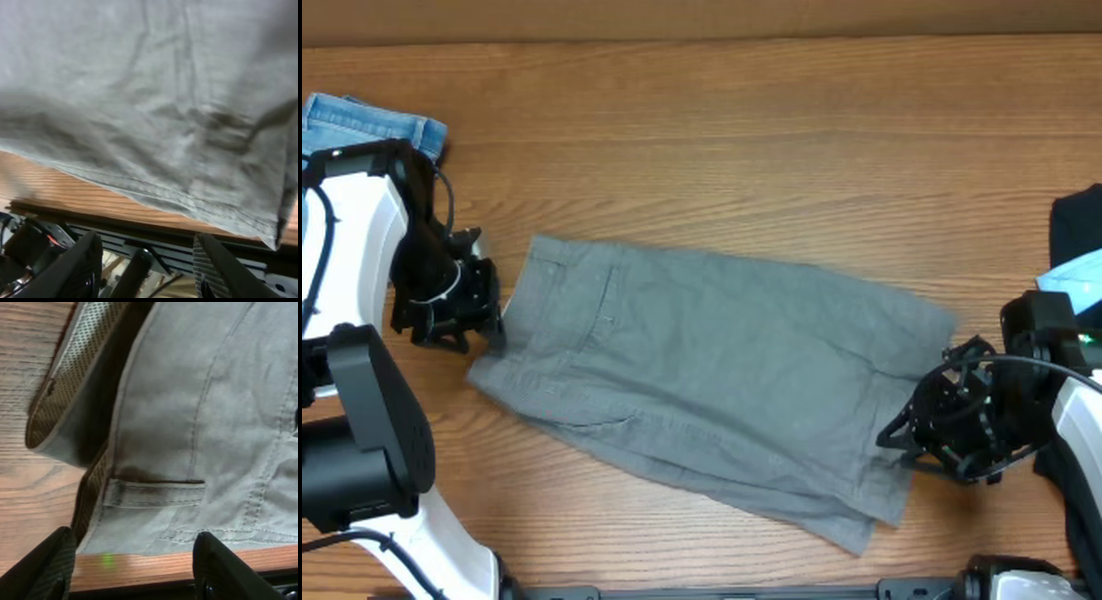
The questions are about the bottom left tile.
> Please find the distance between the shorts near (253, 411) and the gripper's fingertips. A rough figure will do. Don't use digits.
four inches
